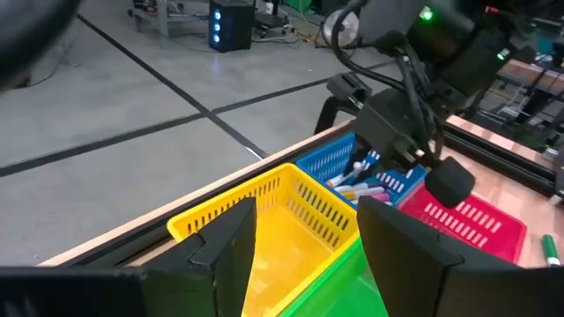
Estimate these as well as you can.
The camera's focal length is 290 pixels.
Which one's closer to the fingers, the marker at column 549, row 247 or the red basket at column 474, row 223?
=> The red basket
What's the straight-line gap from fingertip to the yellow basket at column 306, row 220? Roughly is fine.
=> 22 centimetres
